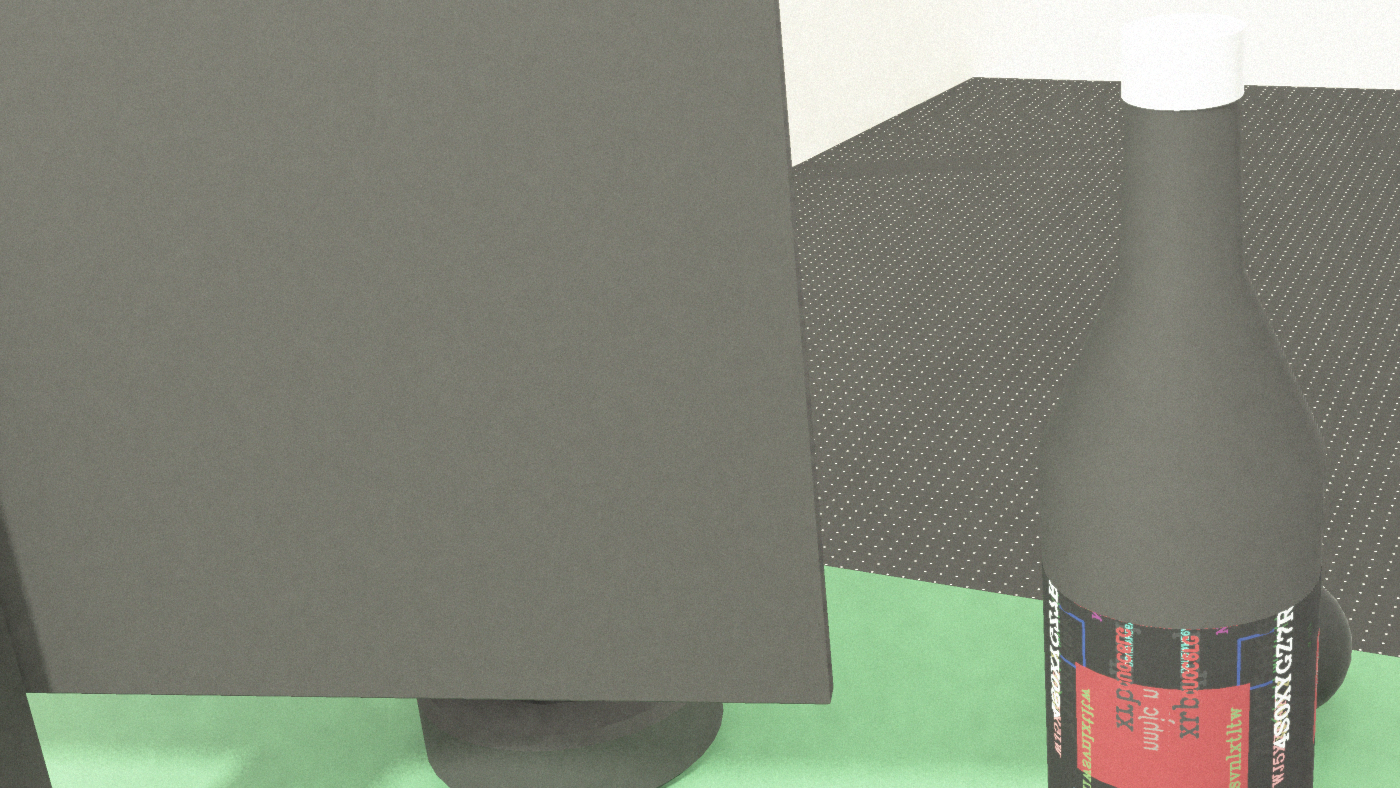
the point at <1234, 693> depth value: 0.501 meters
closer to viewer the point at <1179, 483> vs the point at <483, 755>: the point at <1179, 483>
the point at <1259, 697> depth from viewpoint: 0.504 meters
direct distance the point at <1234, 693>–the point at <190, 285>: 0.300 meters
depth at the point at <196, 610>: 0.546 meters
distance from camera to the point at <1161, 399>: 0.481 meters
